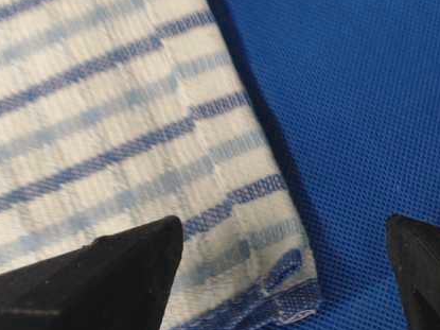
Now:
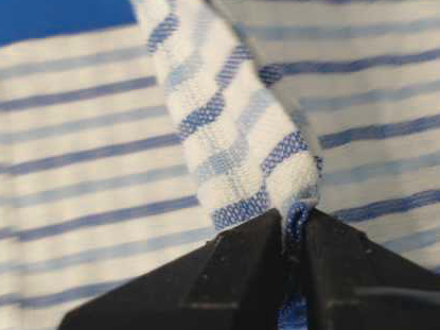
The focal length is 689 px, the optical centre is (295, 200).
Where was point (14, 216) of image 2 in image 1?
out of view
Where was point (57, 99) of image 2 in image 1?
out of view
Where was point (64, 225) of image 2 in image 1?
out of view
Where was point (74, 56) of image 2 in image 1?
out of view
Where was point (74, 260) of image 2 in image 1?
out of view
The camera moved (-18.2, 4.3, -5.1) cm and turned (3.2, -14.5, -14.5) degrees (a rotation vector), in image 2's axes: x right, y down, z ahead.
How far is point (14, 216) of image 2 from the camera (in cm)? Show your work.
Same point in image 1: out of view, so can't triangulate
Depth ≈ 25.8 cm
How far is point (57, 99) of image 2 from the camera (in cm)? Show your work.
Same point in image 1: out of view, so can't triangulate
Depth ≈ 27.2 cm
